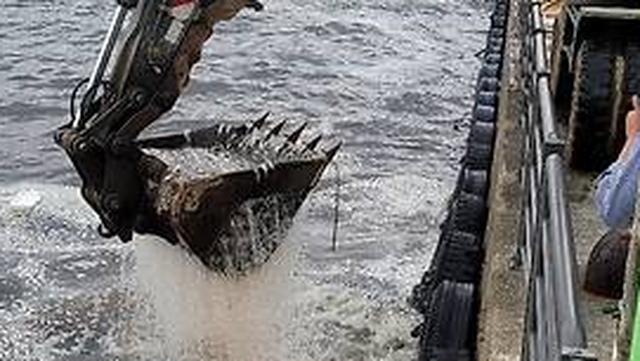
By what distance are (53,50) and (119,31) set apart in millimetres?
13878

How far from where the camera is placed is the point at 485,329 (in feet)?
18.9

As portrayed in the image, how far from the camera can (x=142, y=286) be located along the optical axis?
821cm

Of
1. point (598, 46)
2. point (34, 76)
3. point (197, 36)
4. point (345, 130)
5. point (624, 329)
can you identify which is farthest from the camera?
point (34, 76)

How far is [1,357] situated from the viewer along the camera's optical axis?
24.0 ft

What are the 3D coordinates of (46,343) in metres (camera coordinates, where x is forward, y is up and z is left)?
(7.58, -1.05, 1.77)

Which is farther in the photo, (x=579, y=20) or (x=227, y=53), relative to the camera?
(x=227, y=53)

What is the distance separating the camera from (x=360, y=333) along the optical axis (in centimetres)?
793

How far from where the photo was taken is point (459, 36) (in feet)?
78.8

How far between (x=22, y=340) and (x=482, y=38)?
57.9ft

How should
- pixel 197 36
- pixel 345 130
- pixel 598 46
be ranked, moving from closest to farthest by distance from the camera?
pixel 197 36 < pixel 598 46 < pixel 345 130

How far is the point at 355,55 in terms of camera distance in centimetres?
2051

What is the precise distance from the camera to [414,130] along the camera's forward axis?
586 inches

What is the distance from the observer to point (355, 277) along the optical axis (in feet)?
29.8

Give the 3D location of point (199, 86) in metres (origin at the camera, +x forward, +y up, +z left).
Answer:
(17.37, 1.38, 1.77)

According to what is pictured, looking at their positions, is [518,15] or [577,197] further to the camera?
[518,15]

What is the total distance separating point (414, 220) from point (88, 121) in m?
5.00

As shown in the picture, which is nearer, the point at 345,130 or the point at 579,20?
the point at 579,20

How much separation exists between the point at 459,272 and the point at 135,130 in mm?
2110

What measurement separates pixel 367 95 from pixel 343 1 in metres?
12.0

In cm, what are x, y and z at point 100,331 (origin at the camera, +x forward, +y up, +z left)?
(780, -100, 146)

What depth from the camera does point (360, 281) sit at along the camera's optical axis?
29.5 ft

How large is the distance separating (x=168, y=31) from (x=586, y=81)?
3.03m
